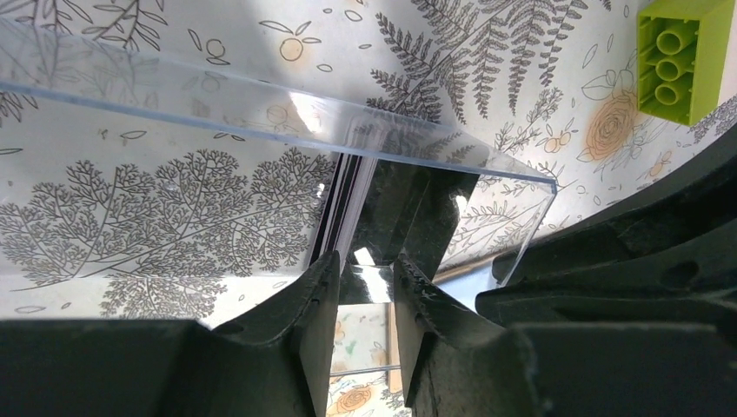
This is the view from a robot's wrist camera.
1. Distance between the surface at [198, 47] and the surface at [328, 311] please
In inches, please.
4 inches
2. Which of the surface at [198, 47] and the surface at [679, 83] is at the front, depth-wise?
the surface at [198, 47]
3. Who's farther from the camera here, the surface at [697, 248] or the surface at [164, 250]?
the surface at [164, 250]
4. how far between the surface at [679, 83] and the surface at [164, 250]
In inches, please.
11 inches
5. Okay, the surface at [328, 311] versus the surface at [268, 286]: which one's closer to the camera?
the surface at [328, 311]
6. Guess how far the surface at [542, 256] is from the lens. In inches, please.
6 inches
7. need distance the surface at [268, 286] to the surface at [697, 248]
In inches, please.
7 inches
